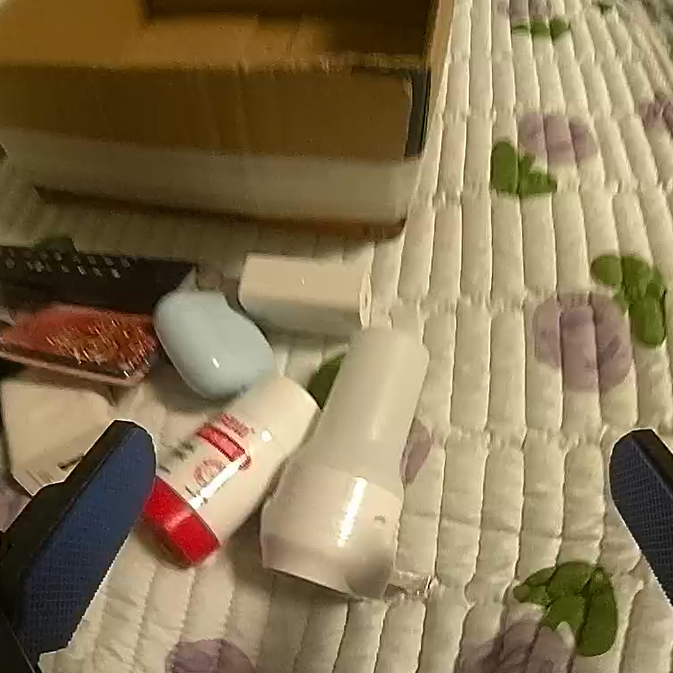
Prompt: To be centred horizontally in the shot, must the pale blue case seen at column 213, row 344 move to the right or to the left? Format: JSON
Response: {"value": "right"}

Prompt: Horizontally in the photo, is the path from the white bottle to the pale blue case seen at column 213, row 344 to the right or to the left? Format: JSON
Response: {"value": "left"}

Prompt: Camera directions only: what left/right, up/down and forward/back move takes the white bottle seen at column 355, row 464 to the white block seen at column 306, row 291? [mm] Positive means left and up and forward. Format: JSON
Response: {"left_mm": 23, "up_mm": 55, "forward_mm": 53}

